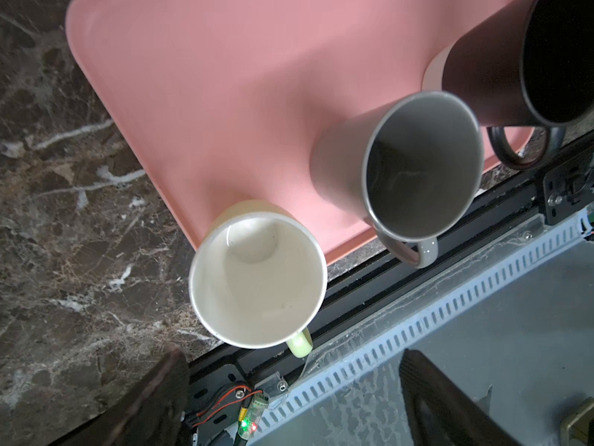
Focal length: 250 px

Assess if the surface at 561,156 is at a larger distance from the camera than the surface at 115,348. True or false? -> True
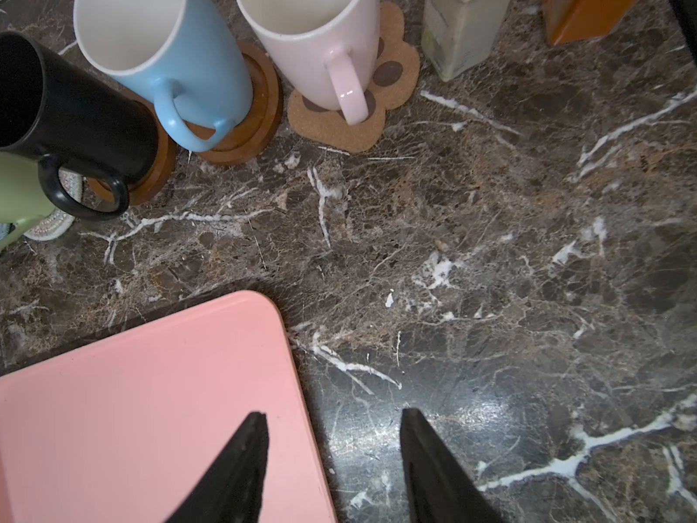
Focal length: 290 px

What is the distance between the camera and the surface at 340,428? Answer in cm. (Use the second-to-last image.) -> 32.9
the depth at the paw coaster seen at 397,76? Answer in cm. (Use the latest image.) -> 24.8
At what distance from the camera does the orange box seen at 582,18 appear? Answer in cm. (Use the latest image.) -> 20.7
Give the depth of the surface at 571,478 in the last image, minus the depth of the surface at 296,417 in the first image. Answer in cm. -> -8.5
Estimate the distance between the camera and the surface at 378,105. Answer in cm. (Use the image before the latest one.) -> 24.6
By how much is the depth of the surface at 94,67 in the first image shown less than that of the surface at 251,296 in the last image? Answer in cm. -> 7.4
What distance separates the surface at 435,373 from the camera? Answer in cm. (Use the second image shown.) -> 24.3
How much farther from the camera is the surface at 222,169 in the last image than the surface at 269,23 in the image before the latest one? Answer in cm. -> 7.0
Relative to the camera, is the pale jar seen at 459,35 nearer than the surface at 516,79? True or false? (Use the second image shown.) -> True
